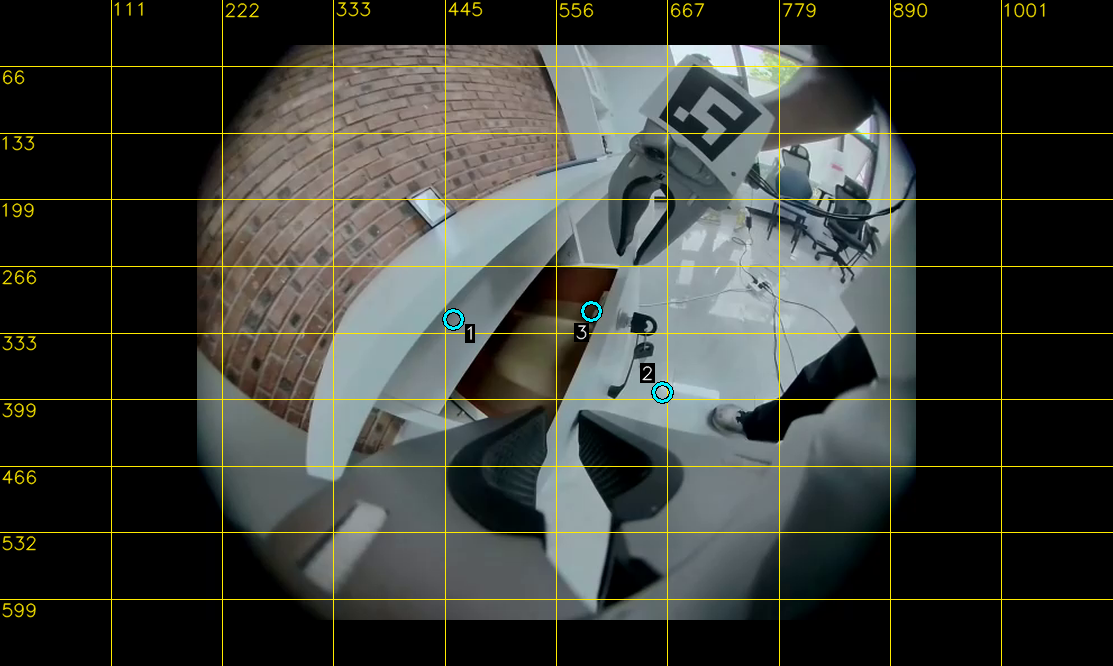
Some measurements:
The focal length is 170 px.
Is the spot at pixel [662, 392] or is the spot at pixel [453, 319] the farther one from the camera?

The spot at pixel [662, 392].

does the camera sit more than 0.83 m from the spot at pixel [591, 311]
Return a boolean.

False

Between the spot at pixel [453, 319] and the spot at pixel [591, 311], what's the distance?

0.273 m.

